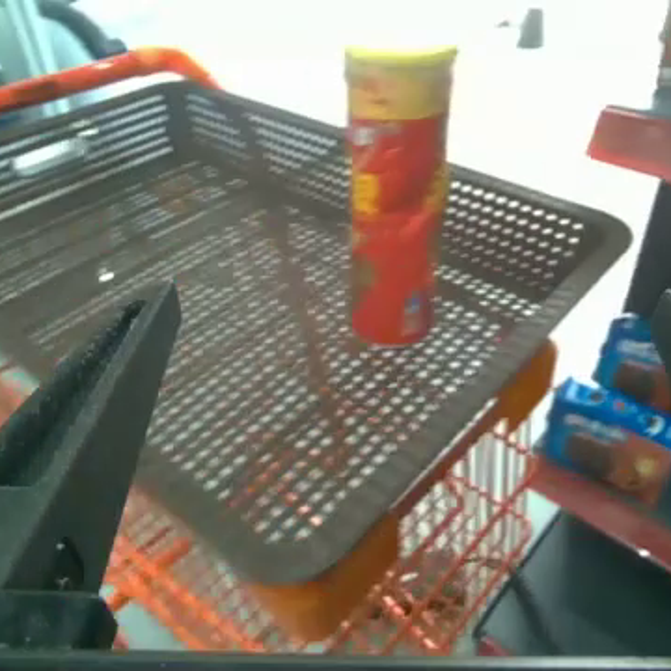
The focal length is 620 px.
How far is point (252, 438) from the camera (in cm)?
39.6
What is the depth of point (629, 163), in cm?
46.1
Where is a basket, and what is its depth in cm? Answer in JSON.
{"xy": [49, 205], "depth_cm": 58.8}
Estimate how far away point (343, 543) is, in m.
0.261
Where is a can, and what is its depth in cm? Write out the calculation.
Location: (396, 187)
Edge pixels: (351, 196), (444, 196)
Size in the image = 444 - 351 = 93 px
Real size ≈ 5.7 cm
Distance = focal length · real size / size in the image = 620 · 5.7 / 93 = 38.0 cm
